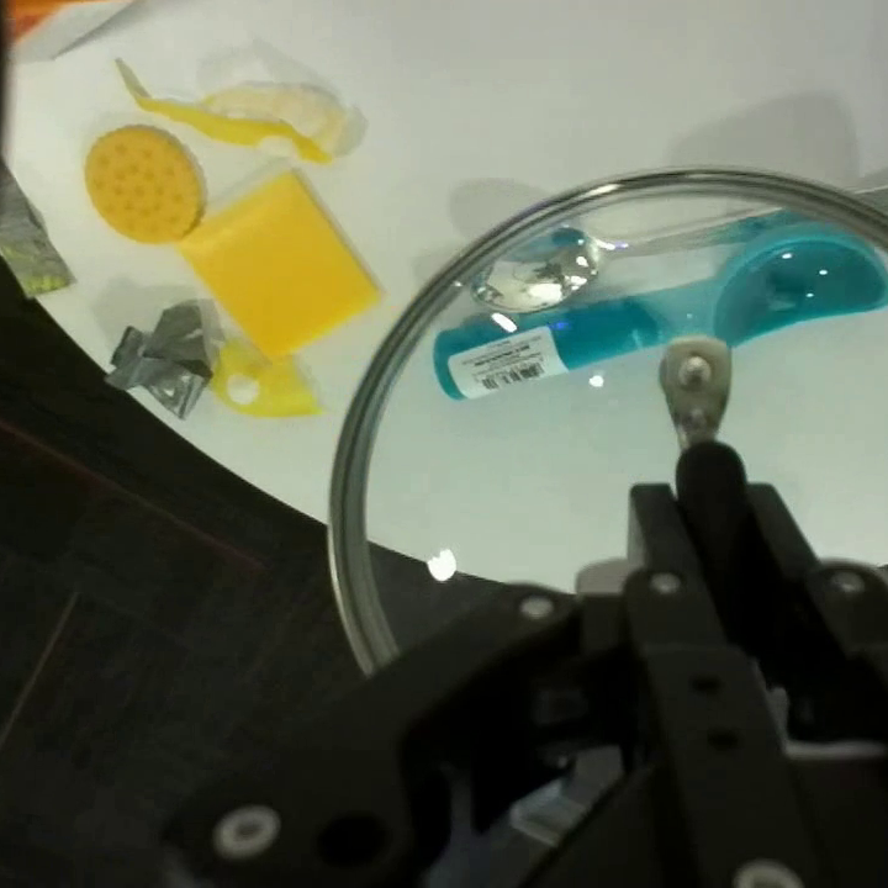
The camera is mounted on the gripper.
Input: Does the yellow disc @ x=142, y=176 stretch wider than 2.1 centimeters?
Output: yes
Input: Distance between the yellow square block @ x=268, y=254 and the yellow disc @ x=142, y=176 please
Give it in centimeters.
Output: About 5.8 centimeters apart.
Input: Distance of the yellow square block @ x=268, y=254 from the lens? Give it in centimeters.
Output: Looks like 38.6 centimeters.
